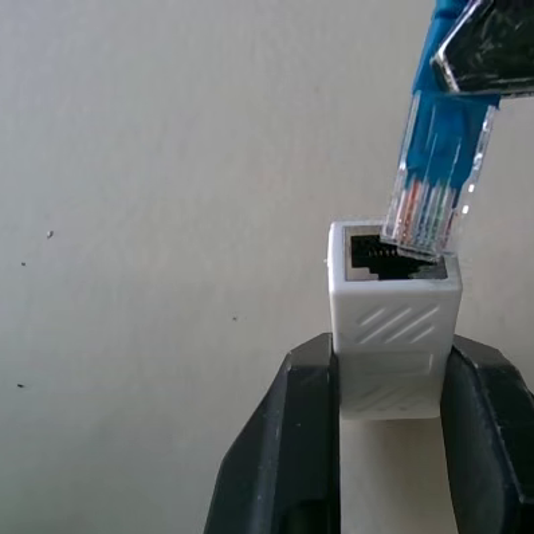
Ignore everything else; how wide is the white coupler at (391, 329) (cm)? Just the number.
2
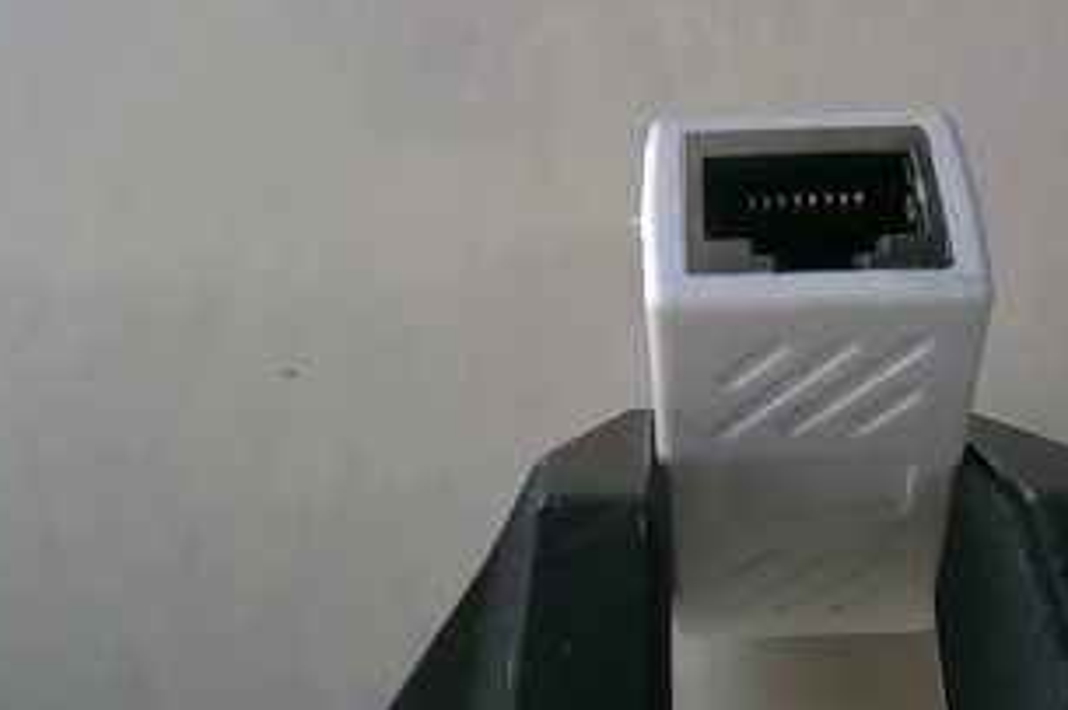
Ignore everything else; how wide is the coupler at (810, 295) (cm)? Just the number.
2
